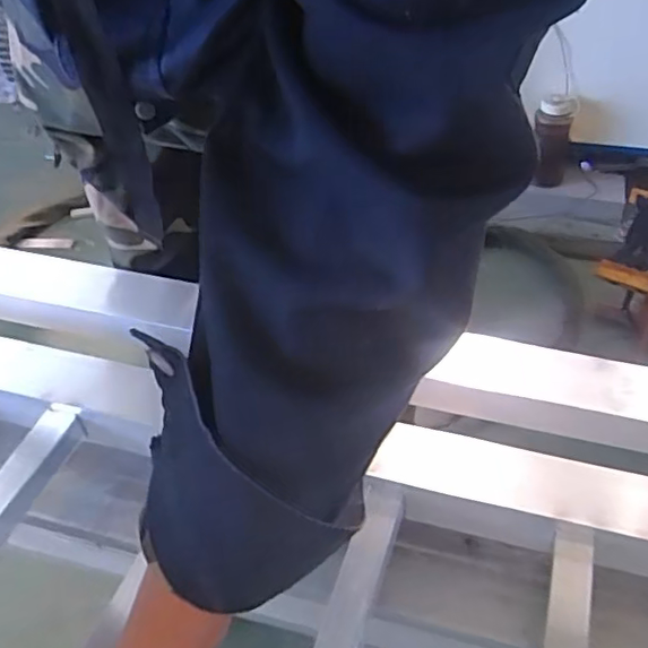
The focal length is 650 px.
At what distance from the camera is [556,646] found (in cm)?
37.1

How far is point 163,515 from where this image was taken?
29.5cm

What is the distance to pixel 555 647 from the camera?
0.370 metres

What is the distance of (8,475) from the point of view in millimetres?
522

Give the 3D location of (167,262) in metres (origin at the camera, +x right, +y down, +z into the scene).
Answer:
(-0.147, -0.059, 0.661)

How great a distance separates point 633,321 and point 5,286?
2.987 feet

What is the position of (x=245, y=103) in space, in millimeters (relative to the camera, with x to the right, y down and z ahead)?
(-33, -97, 296)

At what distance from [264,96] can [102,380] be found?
0.320 meters

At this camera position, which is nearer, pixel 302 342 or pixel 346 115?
pixel 346 115

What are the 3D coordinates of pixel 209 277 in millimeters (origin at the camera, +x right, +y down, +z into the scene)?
(-45, -19, 278)

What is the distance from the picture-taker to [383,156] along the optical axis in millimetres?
237

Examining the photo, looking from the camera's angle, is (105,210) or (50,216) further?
(50,216)

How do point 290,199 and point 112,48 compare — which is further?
point 112,48

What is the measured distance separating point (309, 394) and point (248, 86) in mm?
141

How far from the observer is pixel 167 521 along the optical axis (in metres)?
0.290

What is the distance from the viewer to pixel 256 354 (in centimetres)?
27.0

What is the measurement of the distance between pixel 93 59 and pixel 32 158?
1459 millimetres

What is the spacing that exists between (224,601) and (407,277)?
16.3 centimetres

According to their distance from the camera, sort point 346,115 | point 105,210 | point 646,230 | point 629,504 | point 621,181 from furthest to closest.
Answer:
point 621,181 → point 646,230 → point 105,210 → point 629,504 → point 346,115

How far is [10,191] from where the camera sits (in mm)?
1754

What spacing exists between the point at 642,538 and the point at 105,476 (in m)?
0.424

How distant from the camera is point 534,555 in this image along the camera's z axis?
486 mm

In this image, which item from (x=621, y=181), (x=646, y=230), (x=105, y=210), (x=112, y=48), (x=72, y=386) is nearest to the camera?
(x=112, y=48)
